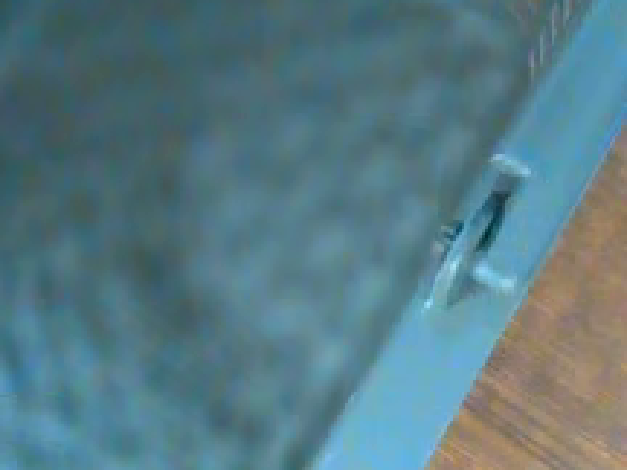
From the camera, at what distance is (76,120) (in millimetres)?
443

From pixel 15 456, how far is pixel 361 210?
7.29 inches

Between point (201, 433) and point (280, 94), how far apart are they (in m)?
0.15

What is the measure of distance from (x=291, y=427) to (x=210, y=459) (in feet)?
0.12

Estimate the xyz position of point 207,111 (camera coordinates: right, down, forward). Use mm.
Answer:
(-45, -54, 432)

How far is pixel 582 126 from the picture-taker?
15.2cm

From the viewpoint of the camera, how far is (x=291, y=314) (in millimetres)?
414

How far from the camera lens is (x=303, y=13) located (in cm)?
43.0

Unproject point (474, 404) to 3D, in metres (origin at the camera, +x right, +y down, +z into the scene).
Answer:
(0.075, 0.078, 0.426)

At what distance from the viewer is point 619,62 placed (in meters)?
0.15

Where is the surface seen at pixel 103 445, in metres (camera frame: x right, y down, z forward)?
(-0.090, 0.092, 0.422)

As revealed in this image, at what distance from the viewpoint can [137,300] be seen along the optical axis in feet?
1.40

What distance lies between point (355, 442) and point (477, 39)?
11.50 inches

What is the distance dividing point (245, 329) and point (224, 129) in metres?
0.09

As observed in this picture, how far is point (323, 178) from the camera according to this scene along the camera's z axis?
0.42 m

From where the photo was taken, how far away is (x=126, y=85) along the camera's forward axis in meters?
0.44

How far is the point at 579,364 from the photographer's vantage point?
0.42 m
